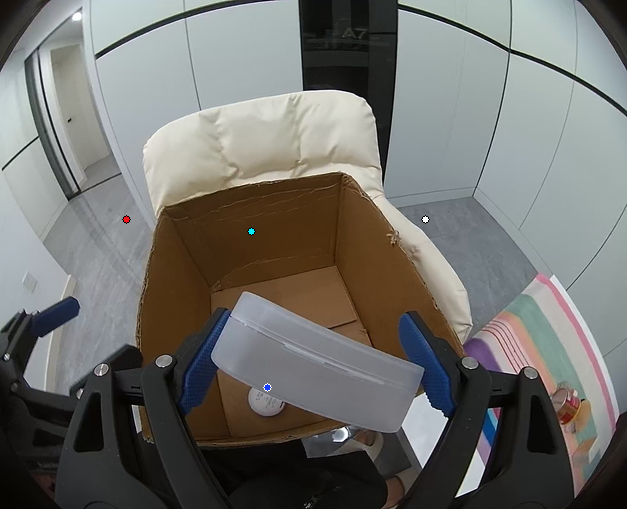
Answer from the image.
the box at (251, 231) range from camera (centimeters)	37
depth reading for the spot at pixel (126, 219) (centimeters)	134
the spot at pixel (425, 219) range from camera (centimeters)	119
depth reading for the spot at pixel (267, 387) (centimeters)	8
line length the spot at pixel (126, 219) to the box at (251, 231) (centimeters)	159
